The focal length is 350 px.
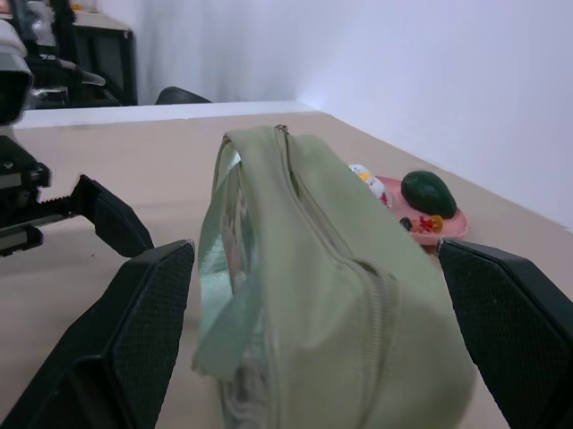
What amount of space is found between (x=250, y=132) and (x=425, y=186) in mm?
366

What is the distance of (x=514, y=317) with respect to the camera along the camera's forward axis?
7.1 centimetres

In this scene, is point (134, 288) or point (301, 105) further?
point (301, 105)

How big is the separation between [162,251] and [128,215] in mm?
137

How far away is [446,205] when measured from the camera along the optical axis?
0.490 m

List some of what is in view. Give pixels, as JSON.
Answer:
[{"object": "pouch", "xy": [314, 295]}]

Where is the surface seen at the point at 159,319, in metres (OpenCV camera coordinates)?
(-0.026, 0.023, 0.076)

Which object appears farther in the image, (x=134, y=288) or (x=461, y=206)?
(x=461, y=206)

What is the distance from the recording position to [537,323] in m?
0.064

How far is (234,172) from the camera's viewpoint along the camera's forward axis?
0.189 meters

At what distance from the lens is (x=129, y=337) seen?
0.203 ft

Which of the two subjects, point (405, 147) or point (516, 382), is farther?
point (405, 147)

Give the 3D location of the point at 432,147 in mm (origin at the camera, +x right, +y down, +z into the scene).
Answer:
(311, -137, 725)

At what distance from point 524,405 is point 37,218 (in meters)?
0.238

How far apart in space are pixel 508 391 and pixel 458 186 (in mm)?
632

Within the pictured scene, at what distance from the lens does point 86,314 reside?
0.211 feet

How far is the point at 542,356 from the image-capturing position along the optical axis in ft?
0.208

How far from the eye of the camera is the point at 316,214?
163 mm
